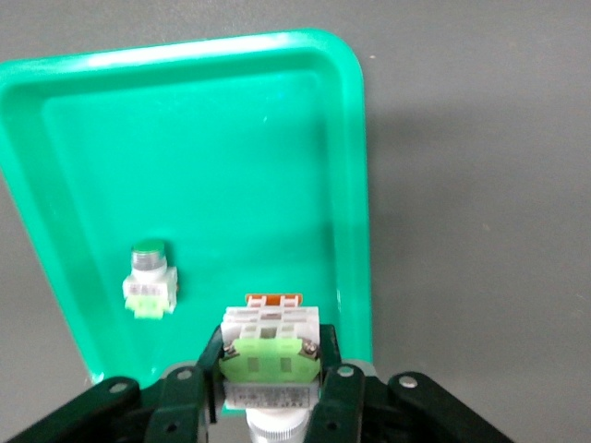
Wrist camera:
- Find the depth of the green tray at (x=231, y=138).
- It's roughly 281 millimeters from the lens.
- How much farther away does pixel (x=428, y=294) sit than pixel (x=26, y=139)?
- It's 79 millimeters farther away.
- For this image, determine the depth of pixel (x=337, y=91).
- Approximately 252 millimeters.
